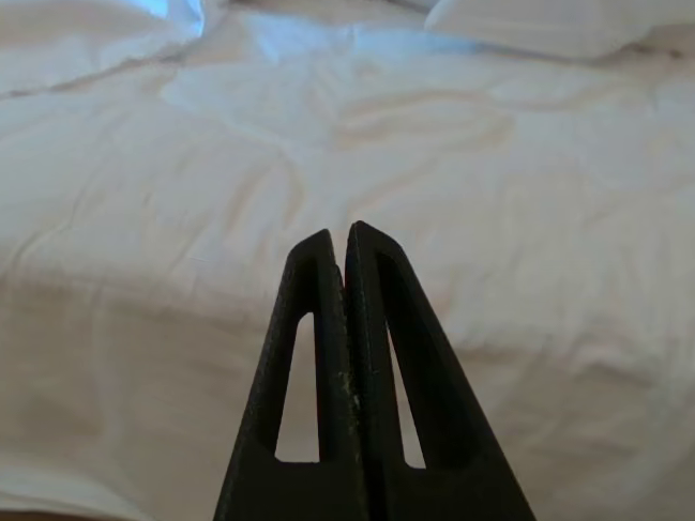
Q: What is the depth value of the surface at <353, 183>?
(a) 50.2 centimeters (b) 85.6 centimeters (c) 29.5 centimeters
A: (a) 50.2 centimeters
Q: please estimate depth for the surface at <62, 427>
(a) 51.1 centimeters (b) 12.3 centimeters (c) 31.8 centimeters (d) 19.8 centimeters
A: (a) 51.1 centimeters
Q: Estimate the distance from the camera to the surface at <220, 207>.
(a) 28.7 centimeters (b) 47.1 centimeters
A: (b) 47.1 centimeters
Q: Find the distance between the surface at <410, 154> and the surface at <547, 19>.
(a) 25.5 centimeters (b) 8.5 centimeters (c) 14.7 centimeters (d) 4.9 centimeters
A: (a) 25.5 centimeters
